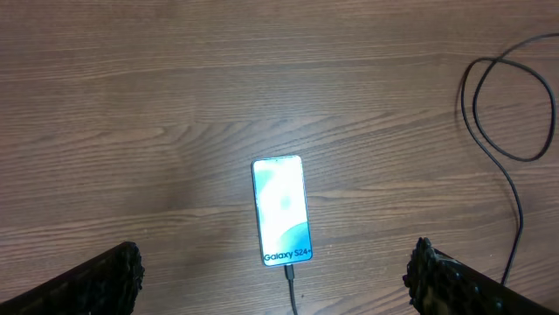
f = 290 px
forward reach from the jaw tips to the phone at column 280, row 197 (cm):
28.7
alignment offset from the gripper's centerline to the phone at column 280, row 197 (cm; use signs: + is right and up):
[0.1, -16.9]
